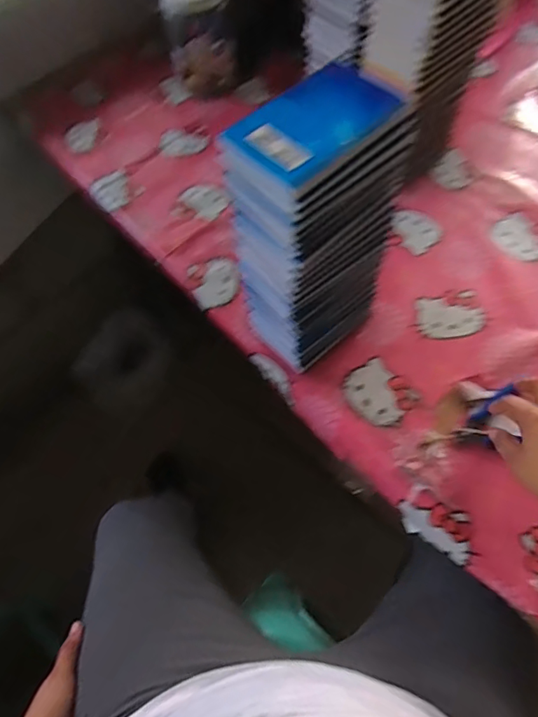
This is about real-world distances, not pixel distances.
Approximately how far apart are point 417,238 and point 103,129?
21.67 inches

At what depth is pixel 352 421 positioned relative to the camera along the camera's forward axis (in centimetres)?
55.5

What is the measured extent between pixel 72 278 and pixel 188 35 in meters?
0.580

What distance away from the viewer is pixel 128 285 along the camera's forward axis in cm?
122.5

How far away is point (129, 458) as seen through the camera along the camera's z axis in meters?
1.348

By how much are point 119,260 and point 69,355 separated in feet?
0.881

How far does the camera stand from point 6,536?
47.09 inches

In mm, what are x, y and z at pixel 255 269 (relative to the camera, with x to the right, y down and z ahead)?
(-14, -89, 484)

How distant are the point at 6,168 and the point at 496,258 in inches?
43.84

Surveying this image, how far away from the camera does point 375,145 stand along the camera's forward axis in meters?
0.368

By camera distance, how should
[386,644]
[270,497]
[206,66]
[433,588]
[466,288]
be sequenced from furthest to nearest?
[270,497]
[206,66]
[466,288]
[433,588]
[386,644]

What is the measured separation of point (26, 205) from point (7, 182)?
0.082 m

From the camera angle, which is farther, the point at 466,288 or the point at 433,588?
the point at 466,288

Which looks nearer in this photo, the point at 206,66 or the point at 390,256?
the point at 390,256

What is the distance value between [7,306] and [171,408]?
1.642 ft

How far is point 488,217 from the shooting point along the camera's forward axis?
68.1 centimetres

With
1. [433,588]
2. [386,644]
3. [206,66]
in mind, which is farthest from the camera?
[206,66]

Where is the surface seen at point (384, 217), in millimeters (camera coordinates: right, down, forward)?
(109, -133, 454)

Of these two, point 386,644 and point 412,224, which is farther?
point 412,224

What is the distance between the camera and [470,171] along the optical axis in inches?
27.96

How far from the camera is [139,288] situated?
4.072ft

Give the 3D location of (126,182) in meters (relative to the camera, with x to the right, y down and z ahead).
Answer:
(-0.223, -0.275, 0.754)

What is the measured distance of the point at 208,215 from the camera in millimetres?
709
